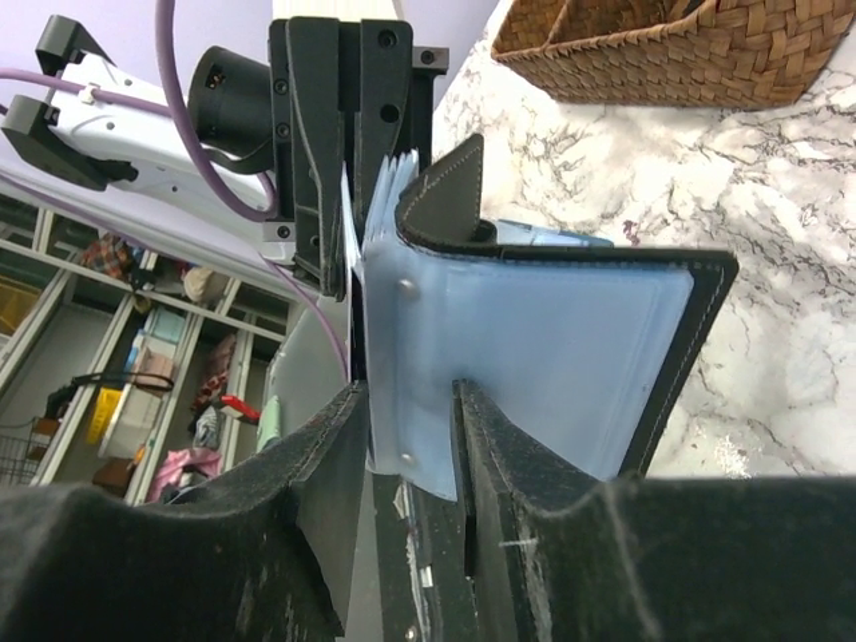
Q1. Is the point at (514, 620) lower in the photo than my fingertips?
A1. yes

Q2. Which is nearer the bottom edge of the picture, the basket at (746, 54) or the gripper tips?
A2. the gripper tips

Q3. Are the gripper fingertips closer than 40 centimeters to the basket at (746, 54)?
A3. yes

